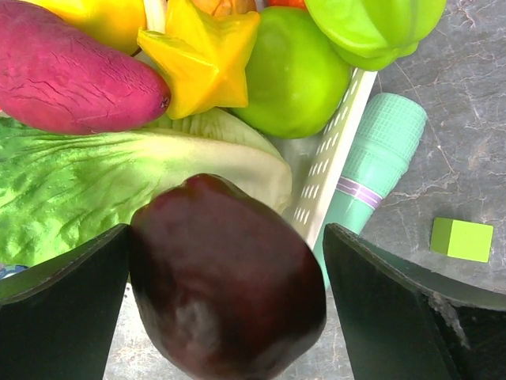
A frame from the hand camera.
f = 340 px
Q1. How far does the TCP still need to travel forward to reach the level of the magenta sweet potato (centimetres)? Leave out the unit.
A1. 3.6

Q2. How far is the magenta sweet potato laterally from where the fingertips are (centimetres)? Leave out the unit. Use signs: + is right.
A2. -6.2

